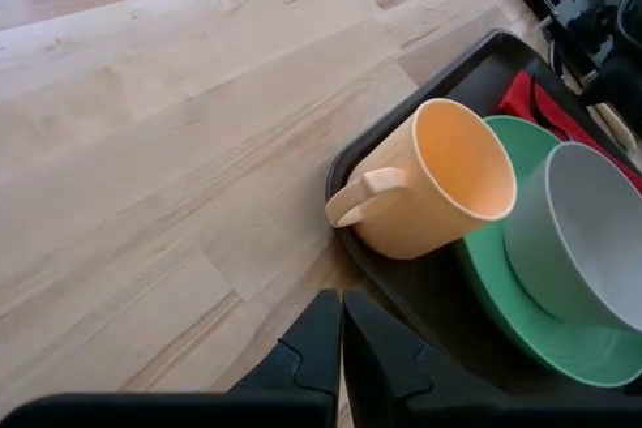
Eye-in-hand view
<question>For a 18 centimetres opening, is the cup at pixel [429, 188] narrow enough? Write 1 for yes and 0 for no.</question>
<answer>1</answer>
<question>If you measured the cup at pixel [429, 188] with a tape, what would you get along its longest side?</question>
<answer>11.6 centimetres</answer>
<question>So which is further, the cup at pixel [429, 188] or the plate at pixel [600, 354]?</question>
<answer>the plate</answer>
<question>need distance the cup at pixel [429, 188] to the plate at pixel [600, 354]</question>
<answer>25.0 centimetres</answer>
